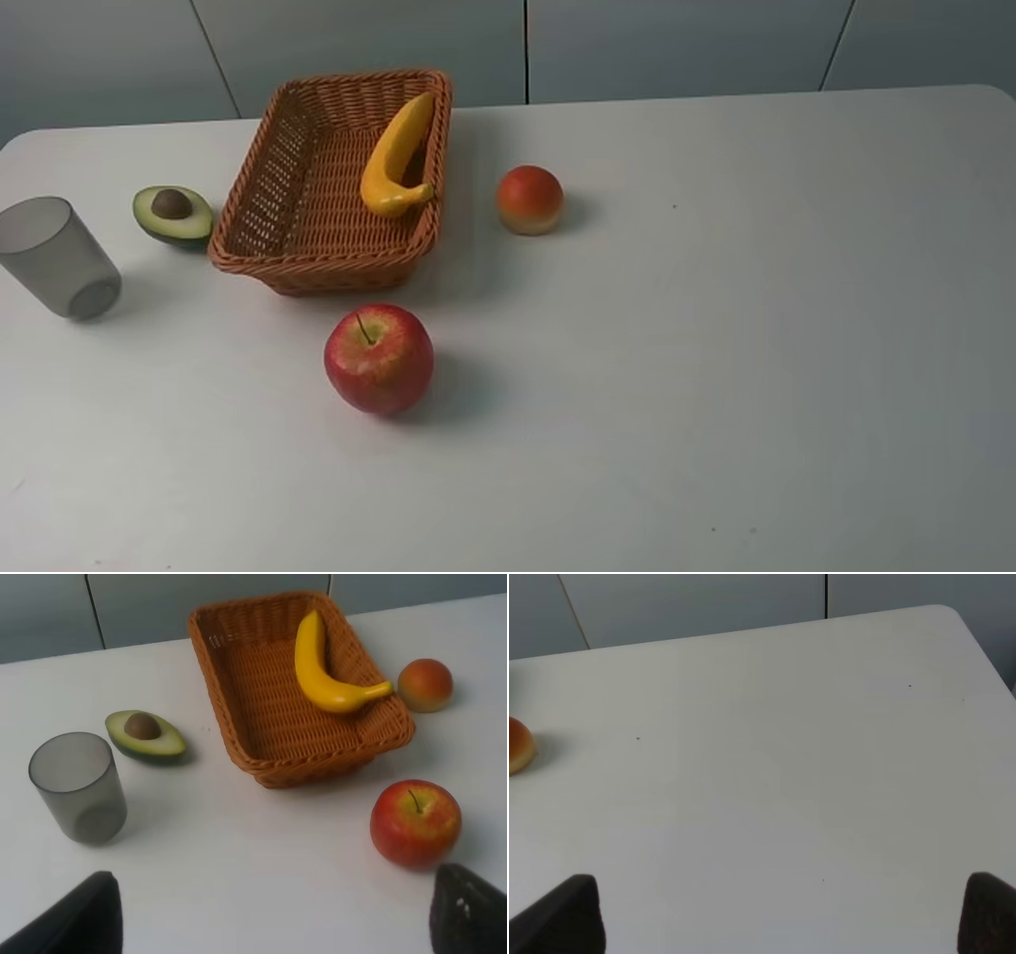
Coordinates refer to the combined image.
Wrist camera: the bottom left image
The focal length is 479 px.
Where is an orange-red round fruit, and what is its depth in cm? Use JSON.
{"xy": [426, 685], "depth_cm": 58.1}
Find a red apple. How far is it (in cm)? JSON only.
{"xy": [416, 822], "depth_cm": 42.6}
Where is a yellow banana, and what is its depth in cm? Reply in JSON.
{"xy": [321, 670], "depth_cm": 56.7}
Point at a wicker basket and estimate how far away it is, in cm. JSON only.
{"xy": [317, 768], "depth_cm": 46.4}
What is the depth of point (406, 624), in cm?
72.4
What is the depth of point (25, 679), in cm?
61.5
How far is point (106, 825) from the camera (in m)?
0.45
